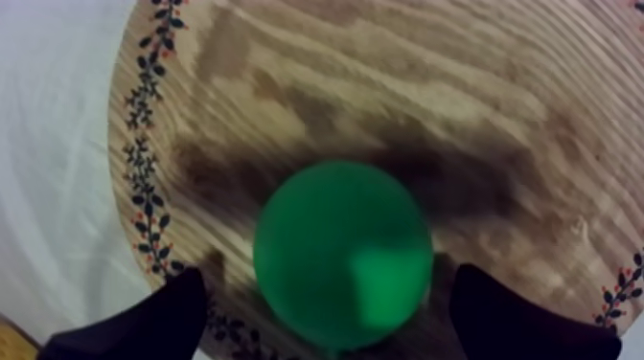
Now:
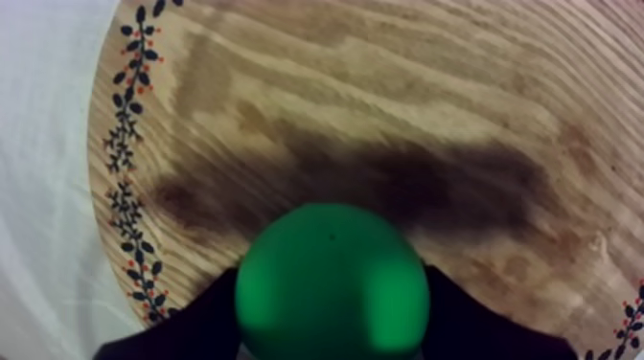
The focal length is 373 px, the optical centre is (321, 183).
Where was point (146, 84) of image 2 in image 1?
[170, 49]
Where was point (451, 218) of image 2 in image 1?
[442, 189]
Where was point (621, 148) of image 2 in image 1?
[605, 140]
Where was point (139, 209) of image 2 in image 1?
[153, 164]
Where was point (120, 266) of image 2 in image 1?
[129, 218]
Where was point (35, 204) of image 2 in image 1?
[49, 159]
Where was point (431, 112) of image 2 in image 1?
[429, 91]
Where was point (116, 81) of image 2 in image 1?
[142, 45]
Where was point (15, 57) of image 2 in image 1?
[41, 19]
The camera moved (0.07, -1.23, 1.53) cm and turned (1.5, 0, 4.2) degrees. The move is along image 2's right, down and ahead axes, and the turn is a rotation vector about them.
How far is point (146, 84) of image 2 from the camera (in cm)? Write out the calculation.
Match in image 1: (170, 49)
Lens distortion: too large to triangulate
Depth ≈ 17.1 cm
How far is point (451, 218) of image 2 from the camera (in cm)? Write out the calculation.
Match in image 1: (442, 189)
Lens distortion: too large to triangulate
Depth ≈ 15.5 cm
